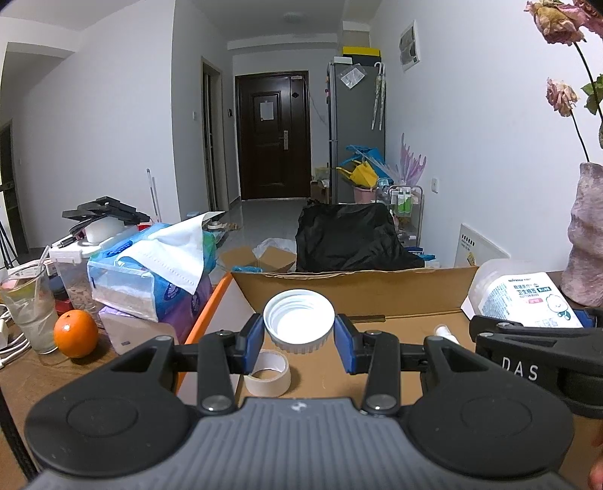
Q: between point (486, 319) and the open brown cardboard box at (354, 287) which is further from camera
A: the open brown cardboard box at (354, 287)
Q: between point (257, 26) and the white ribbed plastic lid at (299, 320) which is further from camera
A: point (257, 26)
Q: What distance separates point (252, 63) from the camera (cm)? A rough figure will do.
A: roughly 375 centimetres
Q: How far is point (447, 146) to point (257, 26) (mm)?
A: roughly 3441 millimetres
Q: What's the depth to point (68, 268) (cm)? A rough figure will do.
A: roughly 28 centimetres
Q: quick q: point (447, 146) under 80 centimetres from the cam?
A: no
